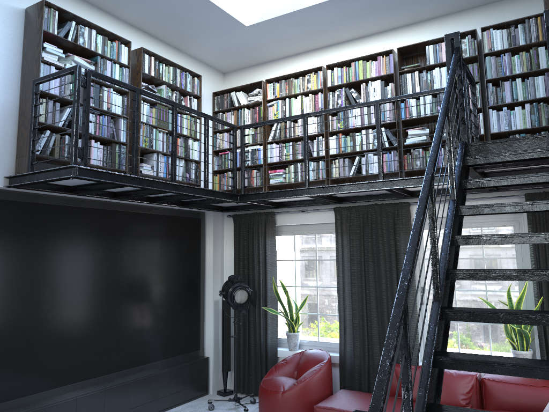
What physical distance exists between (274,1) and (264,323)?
396 cm

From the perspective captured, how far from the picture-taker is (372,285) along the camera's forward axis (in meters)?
5.47

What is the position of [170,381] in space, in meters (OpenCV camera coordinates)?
(-1.25, 2.35, 5.73)

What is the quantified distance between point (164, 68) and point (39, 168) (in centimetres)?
196

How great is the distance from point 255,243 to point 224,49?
263 cm

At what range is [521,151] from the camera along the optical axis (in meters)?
2.92

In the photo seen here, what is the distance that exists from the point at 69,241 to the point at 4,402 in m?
1.52

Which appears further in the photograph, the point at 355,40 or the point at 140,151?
the point at 355,40

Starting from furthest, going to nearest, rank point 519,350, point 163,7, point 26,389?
1. point 163,7
2. point 519,350
3. point 26,389

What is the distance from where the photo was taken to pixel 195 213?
650 centimetres

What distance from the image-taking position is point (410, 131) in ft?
17.3

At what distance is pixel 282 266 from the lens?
642cm

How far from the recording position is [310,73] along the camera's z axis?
617cm

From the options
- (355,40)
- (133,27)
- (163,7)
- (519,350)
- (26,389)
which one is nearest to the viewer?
(26,389)

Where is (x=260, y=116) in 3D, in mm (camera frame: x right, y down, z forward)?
(-191, -945, 6397)

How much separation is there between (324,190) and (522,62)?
2372 millimetres

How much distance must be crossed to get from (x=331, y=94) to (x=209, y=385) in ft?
13.5

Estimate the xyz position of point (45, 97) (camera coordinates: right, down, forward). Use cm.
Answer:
(-208, -82, 433)

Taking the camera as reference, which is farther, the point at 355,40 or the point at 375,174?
the point at 355,40

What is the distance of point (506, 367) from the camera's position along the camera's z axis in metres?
1.89

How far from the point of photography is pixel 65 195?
4.72 m

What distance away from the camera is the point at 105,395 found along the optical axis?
194 inches

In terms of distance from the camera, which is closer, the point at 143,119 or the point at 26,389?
the point at 26,389
